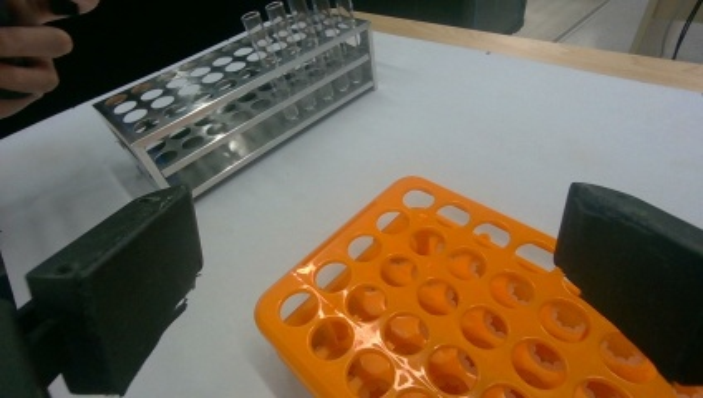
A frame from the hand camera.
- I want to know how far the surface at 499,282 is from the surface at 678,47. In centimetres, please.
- about 151.0 centimeters
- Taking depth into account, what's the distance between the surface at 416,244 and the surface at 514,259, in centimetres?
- about 4.6 centimeters
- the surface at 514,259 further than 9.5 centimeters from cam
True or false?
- true
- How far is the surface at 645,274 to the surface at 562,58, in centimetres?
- about 45.4 centimeters
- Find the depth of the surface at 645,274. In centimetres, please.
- about 6.3 centimeters
